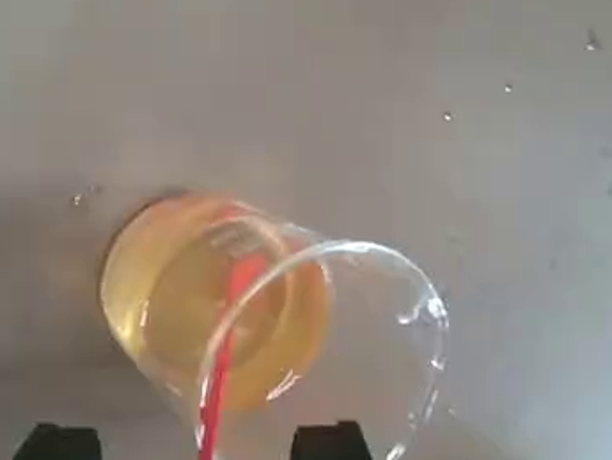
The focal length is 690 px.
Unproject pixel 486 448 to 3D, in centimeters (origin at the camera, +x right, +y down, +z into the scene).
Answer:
(9.5, 11.6, 37.2)

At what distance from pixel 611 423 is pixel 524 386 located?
90mm

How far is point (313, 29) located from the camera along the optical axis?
26.1 centimetres

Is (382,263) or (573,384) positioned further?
(573,384)

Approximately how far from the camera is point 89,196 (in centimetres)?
23.0

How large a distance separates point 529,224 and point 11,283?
244 millimetres

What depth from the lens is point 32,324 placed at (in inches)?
9.03

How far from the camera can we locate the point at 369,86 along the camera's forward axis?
28.0cm

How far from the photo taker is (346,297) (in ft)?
0.75

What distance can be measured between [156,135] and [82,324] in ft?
0.24

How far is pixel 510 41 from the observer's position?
0.31m

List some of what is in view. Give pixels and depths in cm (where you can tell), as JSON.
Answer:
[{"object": "orange solution", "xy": [183, 299]}, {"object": "measuring cup", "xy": [274, 343], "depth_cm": 25.3}]

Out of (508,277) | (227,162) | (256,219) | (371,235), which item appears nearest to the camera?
(256,219)

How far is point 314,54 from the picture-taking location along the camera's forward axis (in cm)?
26.4

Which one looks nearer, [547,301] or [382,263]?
[382,263]

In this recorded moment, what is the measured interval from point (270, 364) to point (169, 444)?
60 millimetres

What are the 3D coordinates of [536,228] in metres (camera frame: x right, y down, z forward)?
(0.114, -0.001, 0.351)

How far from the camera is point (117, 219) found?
23.7 centimetres
